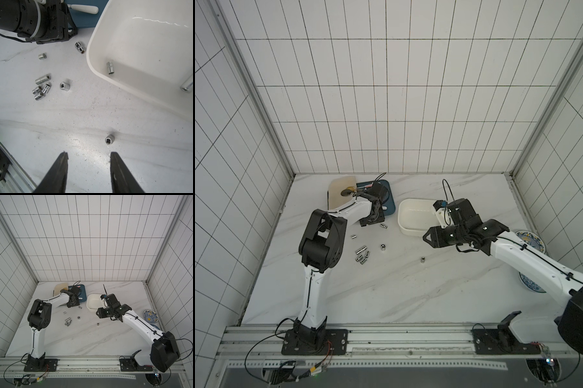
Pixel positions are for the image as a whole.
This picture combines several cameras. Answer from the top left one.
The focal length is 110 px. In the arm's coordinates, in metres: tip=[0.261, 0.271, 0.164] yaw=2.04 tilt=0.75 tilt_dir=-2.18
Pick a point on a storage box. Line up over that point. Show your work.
Storage box: at (139, 50)
Spot straight below the gripper: (117, 134)
Gap right in the image ≈ 0.052 m
Gap up in the image ≈ 0.165 m
Image right, in the arm's axes = (cos(yaw), sin(yaw)) = (cos(2.04), sin(2.04)) = (-0.452, 0.892)
Image up, in the arm's axes = (-sin(yaw), cos(yaw)) = (-0.892, -0.452)
Move = gap right × image right + gap up × image up = 0.052 × (-0.452, 0.892) + 0.165 × (-0.892, -0.452) = (-0.171, -0.028) m
Goal = tip + move = (0.261, 0.271) + (-0.171, -0.028) = (0.090, 0.243) m
Length of the move = √((-0.171)² + (-0.028)²) = 0.173 m
Lined up already (within 0.02 m)? 0.173 ≥ 0.02, so no
